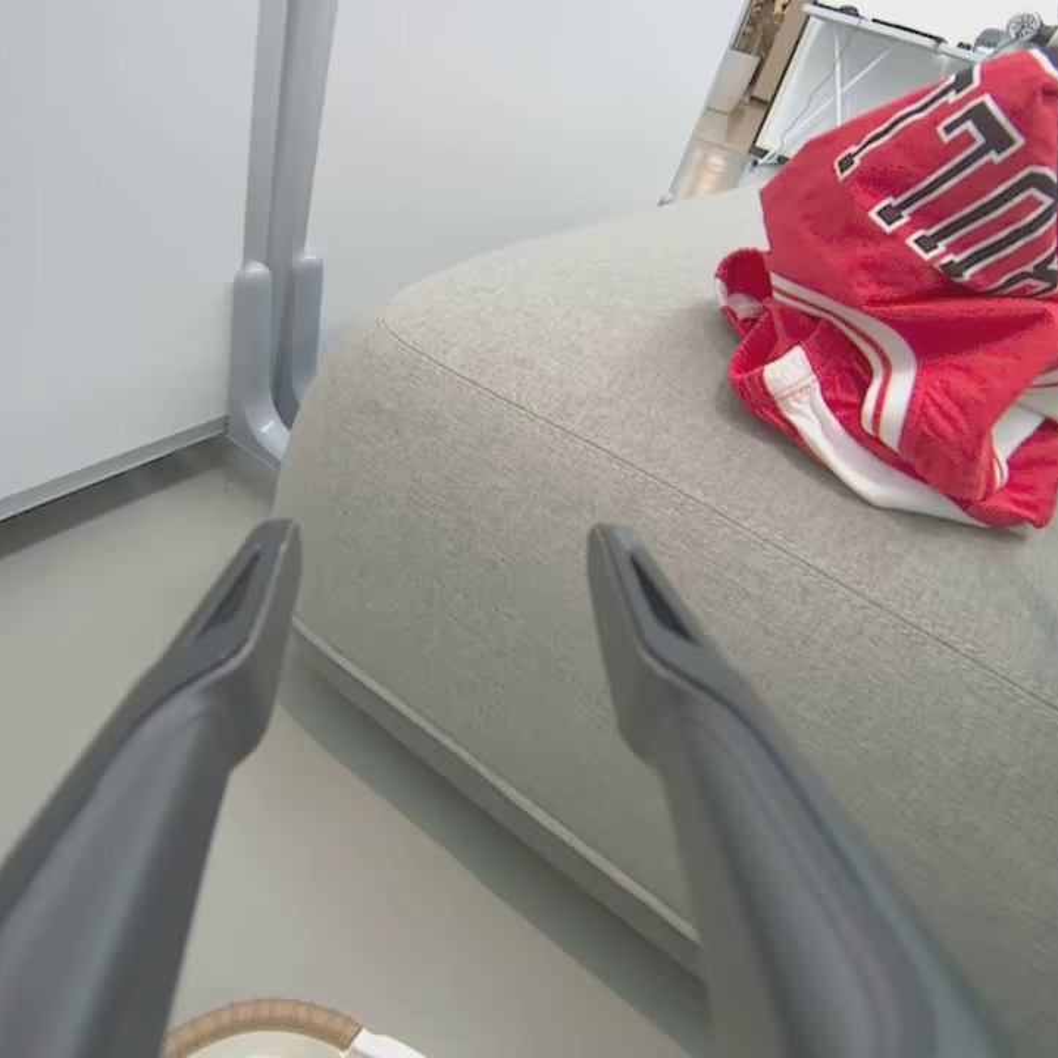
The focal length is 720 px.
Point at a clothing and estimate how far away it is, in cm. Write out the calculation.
Position in the image: (933, 303)
Endpoints: (919, 90), (970, 522)
Span in the image = √((970 - 919)² + (522 - 90)²) = 435 px
Physical span ≈ 18.4 cm
Distance from the camera = focal length × physical span / span in the image = 720 × 18.4 / 435 = 30.5 cm
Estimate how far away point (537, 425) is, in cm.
36.4
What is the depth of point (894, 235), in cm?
29.9
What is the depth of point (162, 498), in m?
0.73
